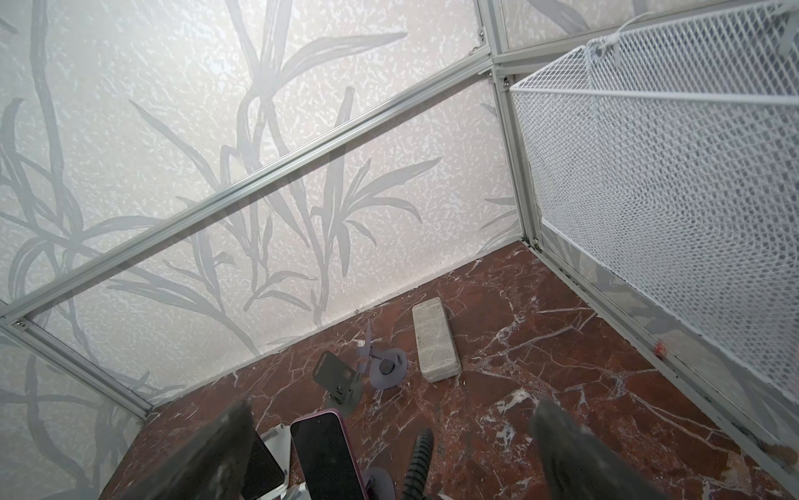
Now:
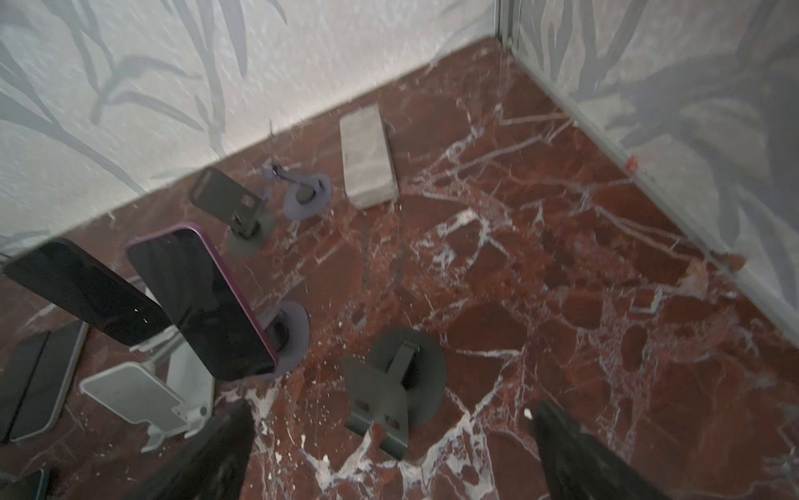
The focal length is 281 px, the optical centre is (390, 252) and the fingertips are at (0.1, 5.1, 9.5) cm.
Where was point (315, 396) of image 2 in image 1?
out of view
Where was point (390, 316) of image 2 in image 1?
[464, 489]
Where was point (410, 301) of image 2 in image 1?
[481, 476]
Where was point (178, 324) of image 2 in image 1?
[308, 486]
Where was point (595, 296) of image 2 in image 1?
[647, 484]
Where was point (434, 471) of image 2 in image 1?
out of view
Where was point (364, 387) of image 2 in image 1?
out of view
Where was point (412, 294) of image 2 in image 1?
[482, 469]
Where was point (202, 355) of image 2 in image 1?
out of view
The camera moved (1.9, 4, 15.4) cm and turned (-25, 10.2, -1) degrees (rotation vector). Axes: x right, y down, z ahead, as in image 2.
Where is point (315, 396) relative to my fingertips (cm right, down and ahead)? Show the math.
Match in image 1: out of view, so can't triangulate
Depth by eye ≈ 29.2 cm
Right of the camera ≈ -7.8 cm
Down from the camera ≈ 13.9 cm
From the fingertips = (right, down, depth) − fingertips = (-7.8, 13.9, 29.2) − (0.1, 5.1, 9.5) = (-7.9, 8.8, 19.7) cm
Between the fingers? no
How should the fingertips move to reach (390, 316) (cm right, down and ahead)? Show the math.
Match in image 1: (464, 489)
Lens distortion: small, but non-square pixels can throw off triangulation
Depth by eye ≈ 31.0 cm
Right of the camera ≈ 0.0 cm
Down from the camera ≈ 6.5 cm
From the fingertips = (right, down, depth) − fingertips = (0.0, 6.5, 31.0) − (0.1, 5.1, 9.5) = (-0.1, 1.4, 21.5) cm
Between the fingers? no
